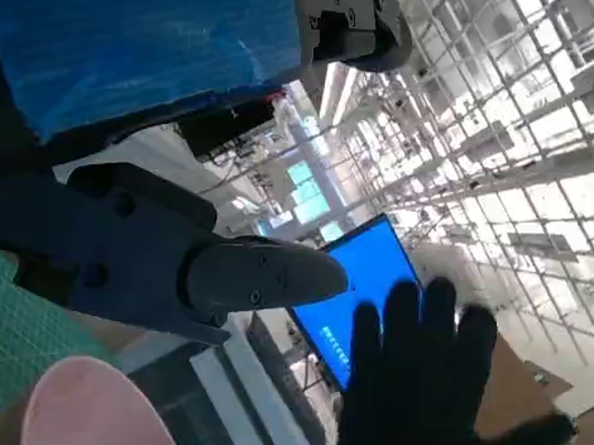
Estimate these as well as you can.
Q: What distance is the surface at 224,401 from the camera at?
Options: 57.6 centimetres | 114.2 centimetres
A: 114.2 centimetres
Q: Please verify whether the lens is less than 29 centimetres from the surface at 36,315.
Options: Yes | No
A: No
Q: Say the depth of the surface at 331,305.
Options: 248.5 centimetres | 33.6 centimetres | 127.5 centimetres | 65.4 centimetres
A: 127.5 centimetres
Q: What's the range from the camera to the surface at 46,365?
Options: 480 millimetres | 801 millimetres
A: 480 millimetres
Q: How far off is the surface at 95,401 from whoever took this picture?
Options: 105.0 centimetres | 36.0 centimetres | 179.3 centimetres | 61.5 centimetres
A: 36.0 centimetres
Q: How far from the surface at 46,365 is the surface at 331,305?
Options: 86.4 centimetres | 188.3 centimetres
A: 86.4 centimetres
